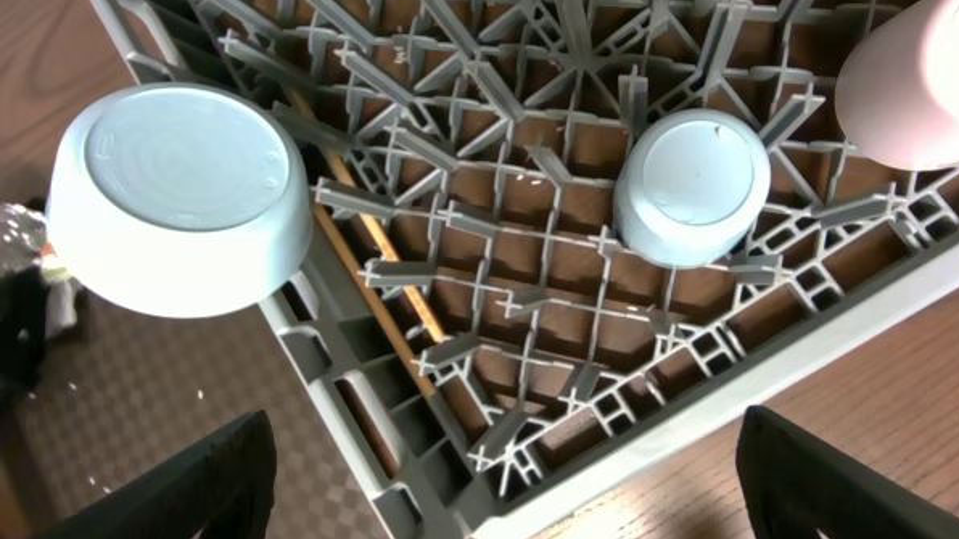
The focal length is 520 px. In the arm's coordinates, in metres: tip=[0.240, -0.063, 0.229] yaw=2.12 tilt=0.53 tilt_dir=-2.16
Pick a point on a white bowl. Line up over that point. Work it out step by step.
White bowl: at (181, 216)
Going straight down, the gripper lands at: (601, 338)
Error right in the image ≈ -0.168 m
Error up in the image ≈ 0.061 m
Image right, in the arm's axes = (cos(yaw), sin(yaw)) = (cos(2.12), sin(2.12)) = (-0.522, 0.853)
Image up, in the arm's axes = (-sin(yaw), cos(yaw)) = (-0.853, -0.522)
Move = error right × image right + error up × image up = -0.168 × (-0.522, 0.853) + 0.061 × (-0.853, -0.522) = (0.036, -0.175) m
Target = tip + move = (0.240, -0.063) + (0.036, -0.175) = (0.276, -0.238) m
Distance to move = √(0.036² + (-0.175)²) = 0.179 m
Lined up already (within 0.02 m)? 0.179 ≥ 0.02, so no
